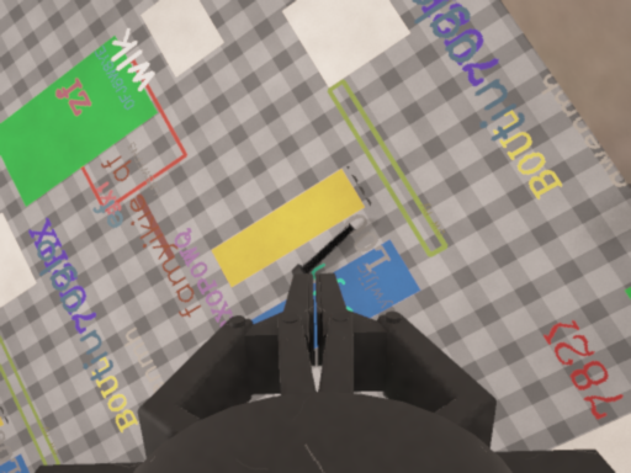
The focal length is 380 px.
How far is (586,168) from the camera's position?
204 millimetres

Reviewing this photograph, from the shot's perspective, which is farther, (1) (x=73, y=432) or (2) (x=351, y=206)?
(1) (x=73, y=432)

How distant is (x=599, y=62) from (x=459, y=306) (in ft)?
2.325

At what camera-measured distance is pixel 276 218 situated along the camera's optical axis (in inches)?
9.27

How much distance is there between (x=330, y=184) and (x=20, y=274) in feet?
0.750

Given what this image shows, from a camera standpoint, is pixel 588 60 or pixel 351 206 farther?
pixel 588 60

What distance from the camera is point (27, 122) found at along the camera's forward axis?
27.0 centimetres

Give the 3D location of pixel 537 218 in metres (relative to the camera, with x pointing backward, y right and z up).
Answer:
(-0.208, 0.121, 0.010)

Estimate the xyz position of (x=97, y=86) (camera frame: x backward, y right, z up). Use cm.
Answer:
(-26.0, -14.8, 10.2)

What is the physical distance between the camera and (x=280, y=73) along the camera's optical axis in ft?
0.774

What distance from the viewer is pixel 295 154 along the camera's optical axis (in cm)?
23.4

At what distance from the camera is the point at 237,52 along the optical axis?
24.1 cm

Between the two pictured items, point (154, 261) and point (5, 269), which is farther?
point (5, 269)

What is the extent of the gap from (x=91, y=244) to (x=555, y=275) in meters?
0.287

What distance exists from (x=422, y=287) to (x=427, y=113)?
100 mm

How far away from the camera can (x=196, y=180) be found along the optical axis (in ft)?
0.806

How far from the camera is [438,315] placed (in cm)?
21.7
